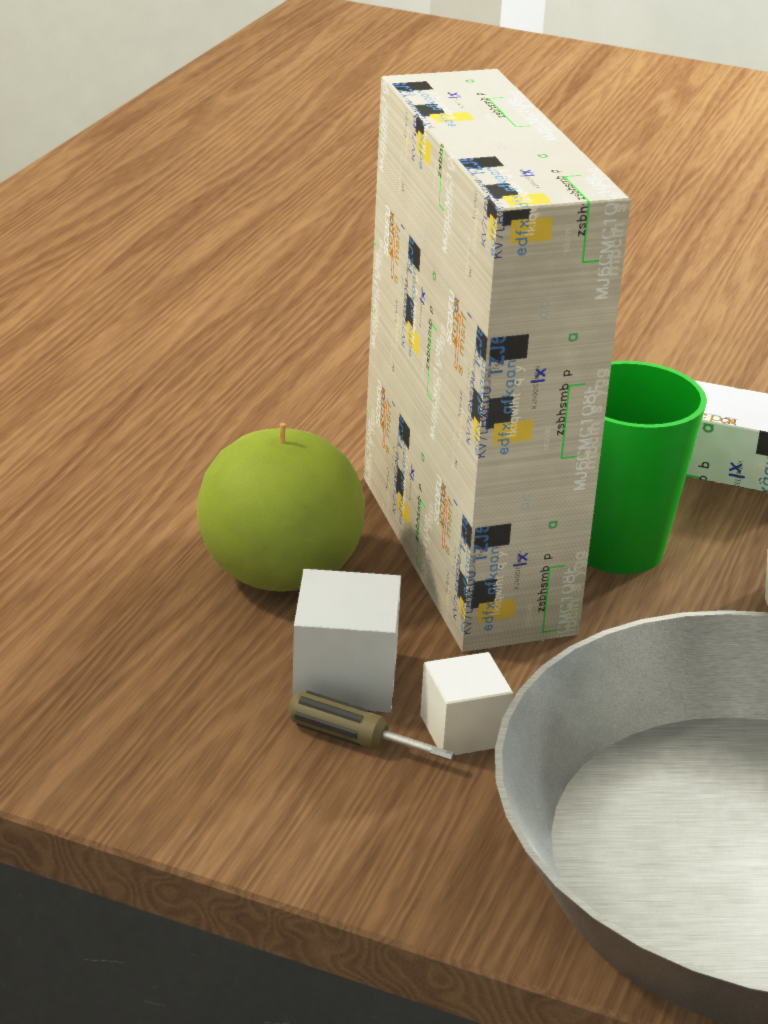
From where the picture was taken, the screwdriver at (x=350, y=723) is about 0.847 metres away.
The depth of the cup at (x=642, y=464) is 0.936 metres.
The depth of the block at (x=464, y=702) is 0.835 metres.
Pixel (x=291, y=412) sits 1.108 metres from the camera.
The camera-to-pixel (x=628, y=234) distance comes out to 1.345 metres.
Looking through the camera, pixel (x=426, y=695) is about 0.860 metres away.
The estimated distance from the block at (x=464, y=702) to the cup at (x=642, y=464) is 0.173 metres.
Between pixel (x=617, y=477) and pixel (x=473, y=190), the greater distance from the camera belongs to pixel (x=617, y=477).
